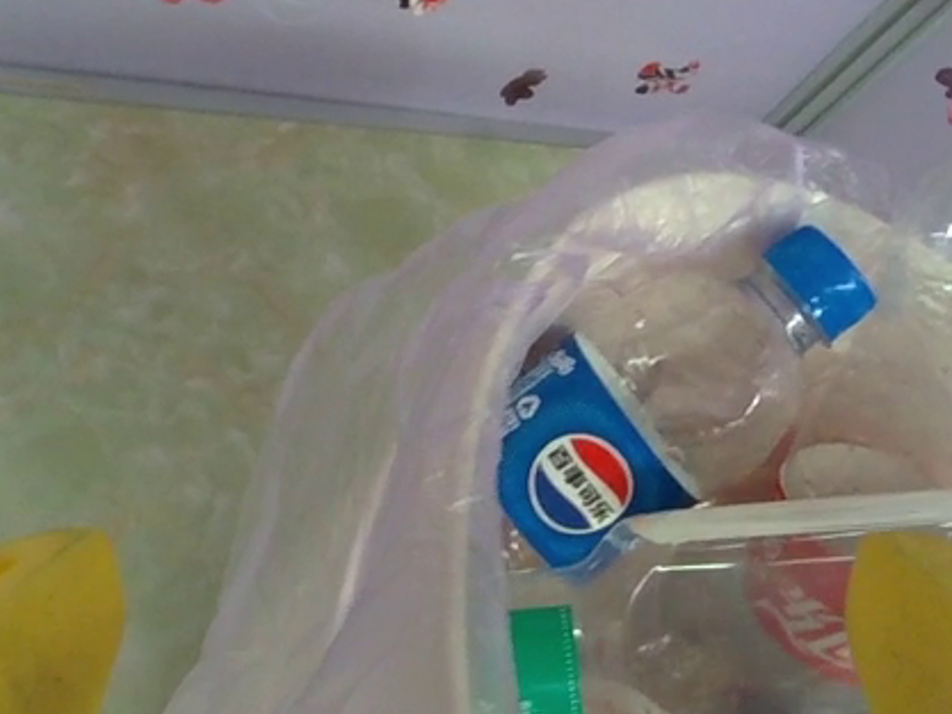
Query: I need the offset from my fingertips to the green label at pixel (546, 712) along my own left/right, up/down and forward/back axes.
Result: right by 1.4 cm / down by 11.0 cm / forward by 4.9 cm
Query: Measure the gap from the fingertips to the blue label at pixel (592, 480).
Result: approximately 14.9 cm
